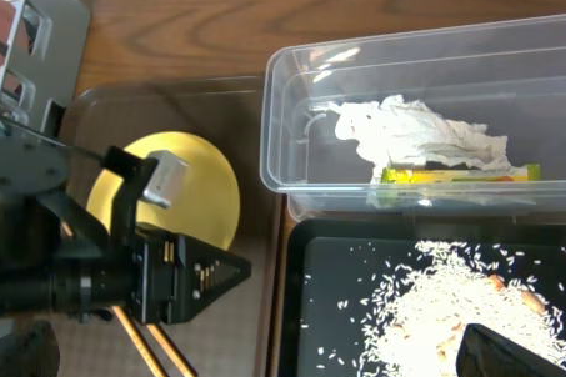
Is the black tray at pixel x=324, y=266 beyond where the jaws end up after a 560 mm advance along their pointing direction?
No.
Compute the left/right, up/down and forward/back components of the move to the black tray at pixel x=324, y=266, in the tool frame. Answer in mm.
It's 68 mm right, 142 mm down and 263 mm forward.
